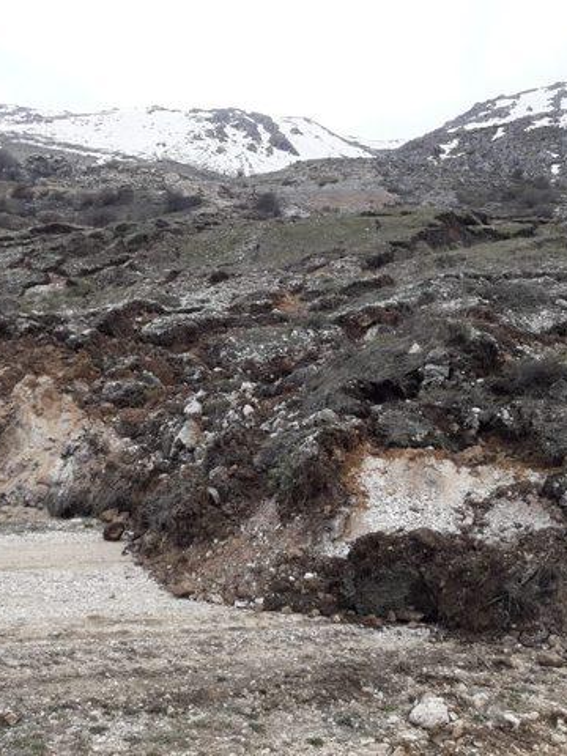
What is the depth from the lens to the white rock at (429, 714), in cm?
730.5
